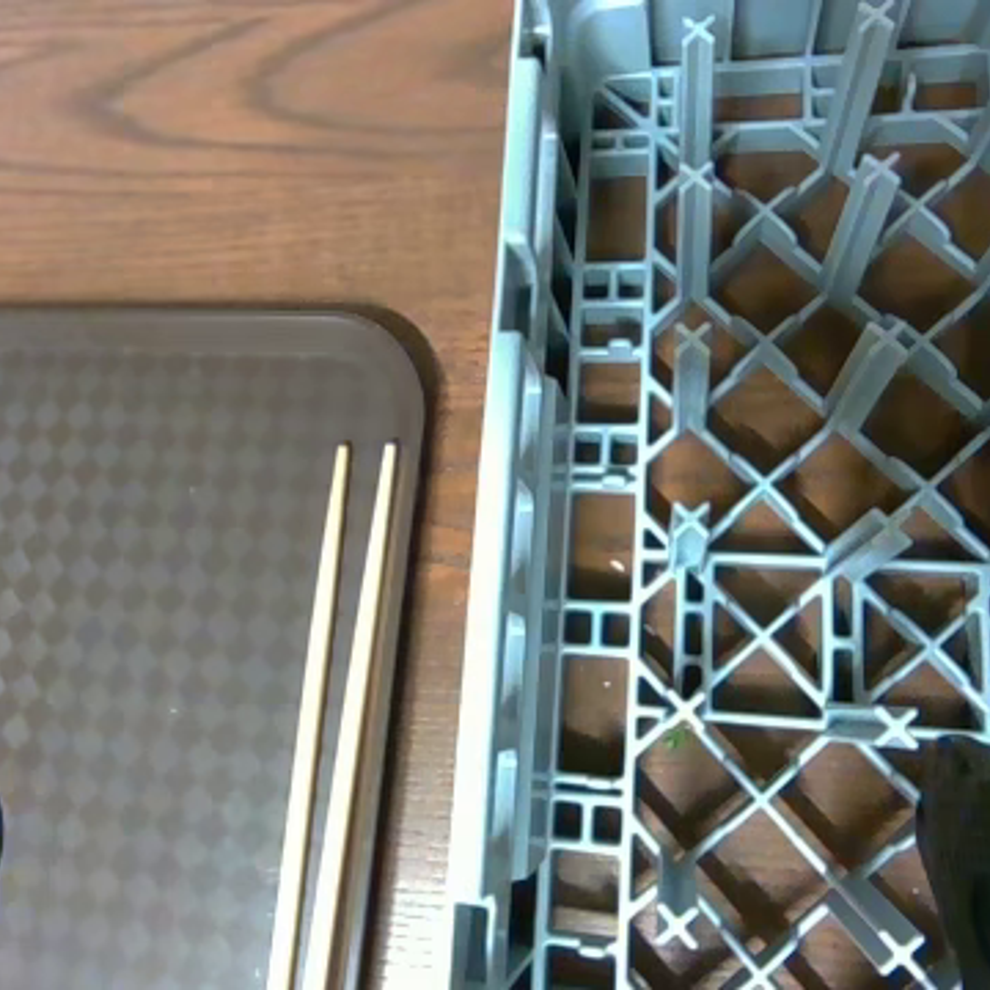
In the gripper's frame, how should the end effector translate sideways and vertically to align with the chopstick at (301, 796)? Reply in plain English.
You'd move 6.5 cm left and 17.8 cm down.
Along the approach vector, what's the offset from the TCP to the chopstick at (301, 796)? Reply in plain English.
Estimated 19.1 cm.
